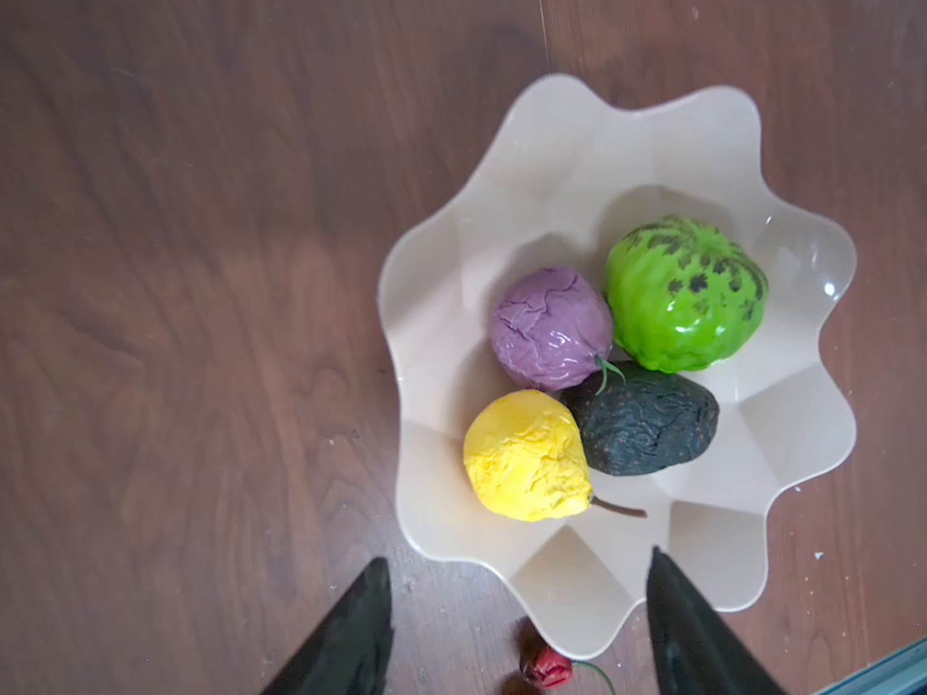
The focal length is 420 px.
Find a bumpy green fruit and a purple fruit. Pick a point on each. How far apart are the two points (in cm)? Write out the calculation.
Bumpy green fruit: at (688, 288), depth ≈ 18.3 cm
Purple fruit: at (551, 319), depth ≈ 18.8 cm
Gap across the image ≈ 6.1 cm
Depth gap = 18.8 − 18.3 = 0.5 cm
Straight-line distance = √(gap across the image² + depth gap²) = √(6.1² + 0.5²) = 6.1 cm
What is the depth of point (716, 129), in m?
0.216
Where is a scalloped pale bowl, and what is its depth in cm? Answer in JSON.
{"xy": [584, 169], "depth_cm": 22.4}
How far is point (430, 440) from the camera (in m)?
0.191
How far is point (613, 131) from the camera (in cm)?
21.8
